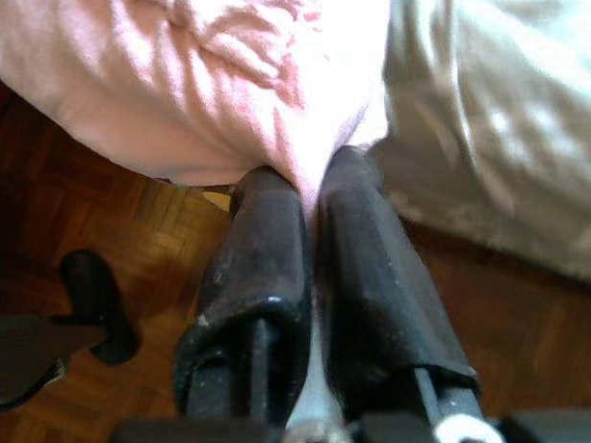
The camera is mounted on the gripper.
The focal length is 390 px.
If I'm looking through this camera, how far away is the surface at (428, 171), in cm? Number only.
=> 30.3
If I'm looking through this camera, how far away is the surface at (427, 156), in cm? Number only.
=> 28.5
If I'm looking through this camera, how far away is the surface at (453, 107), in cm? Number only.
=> 25.8
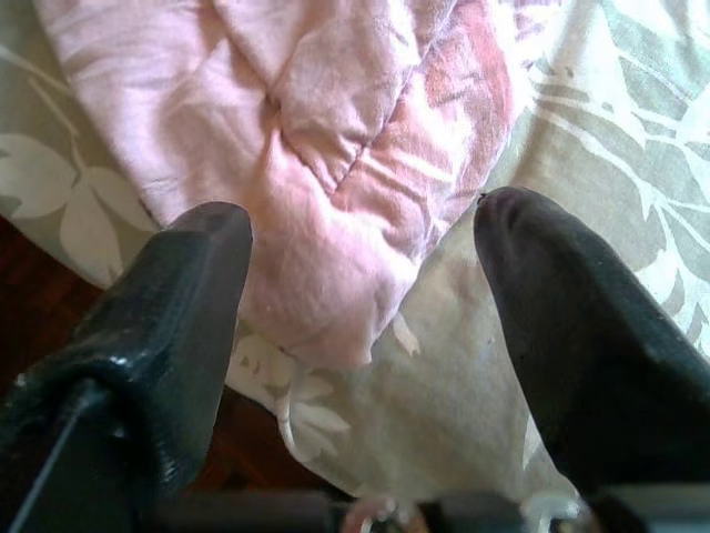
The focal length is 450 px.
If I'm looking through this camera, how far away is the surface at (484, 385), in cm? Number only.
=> 14.3
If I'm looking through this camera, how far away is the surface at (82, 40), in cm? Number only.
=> 12.5
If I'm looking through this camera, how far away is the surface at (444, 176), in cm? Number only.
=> 12.3
